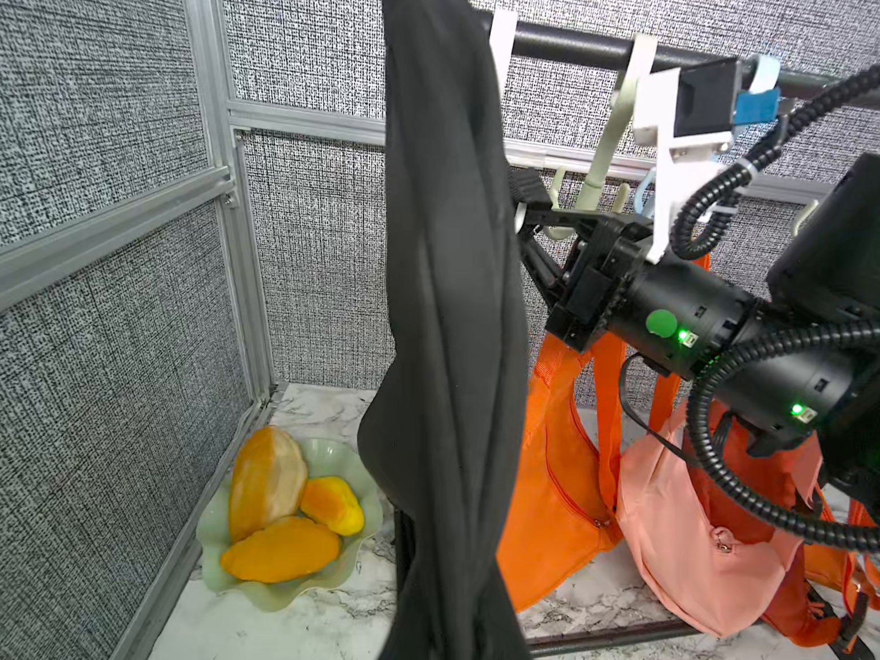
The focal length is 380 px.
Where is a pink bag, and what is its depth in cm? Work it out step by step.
Position in the image: (714, 578)
Edge pixels: (618, 494), (771, 599)
Apparent span = √((771 − 618)² + (599 − 494)²) = 186 px
Real span ≈ 22.8 cm
Distance = focal length × real span ÷ apparent span = 380 × 22.8 ÷ 186 = 46.6 cm
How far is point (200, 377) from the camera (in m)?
0.597
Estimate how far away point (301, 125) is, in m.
0.574
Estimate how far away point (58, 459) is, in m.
0.378
